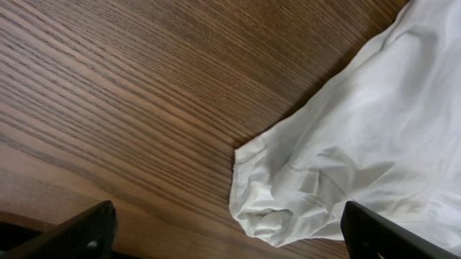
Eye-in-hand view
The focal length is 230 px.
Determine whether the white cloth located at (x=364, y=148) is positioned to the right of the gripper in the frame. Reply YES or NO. YES
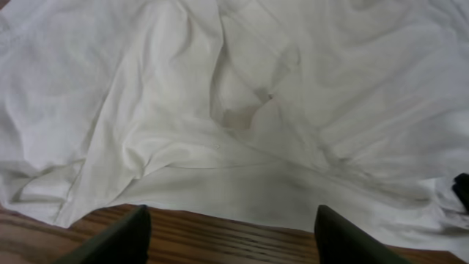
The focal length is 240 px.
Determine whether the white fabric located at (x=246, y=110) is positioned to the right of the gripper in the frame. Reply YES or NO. YES
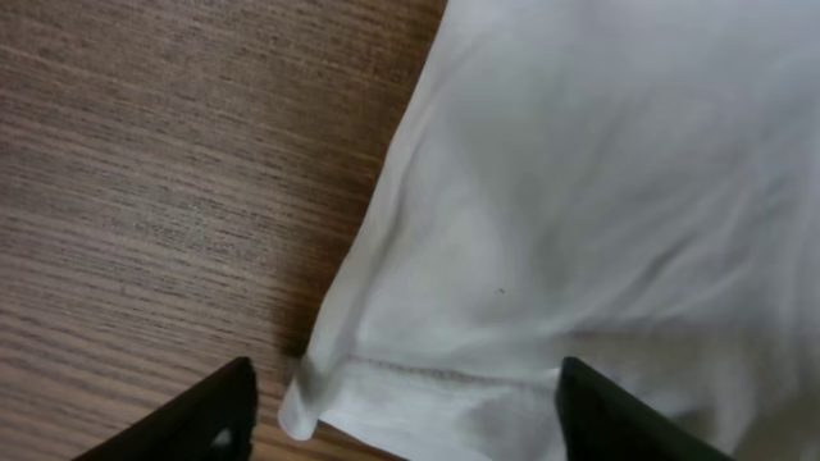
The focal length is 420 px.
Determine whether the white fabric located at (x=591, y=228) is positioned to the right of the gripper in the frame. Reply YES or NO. YES
